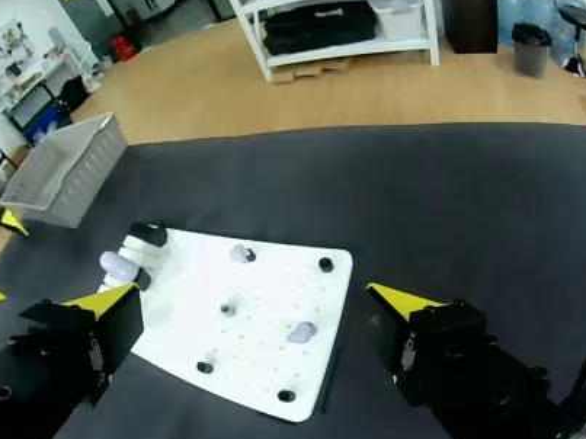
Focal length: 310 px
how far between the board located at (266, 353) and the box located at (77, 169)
44.8 cm
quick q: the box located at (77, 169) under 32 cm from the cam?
no
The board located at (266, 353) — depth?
25.0 cm
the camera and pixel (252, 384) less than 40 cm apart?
yes
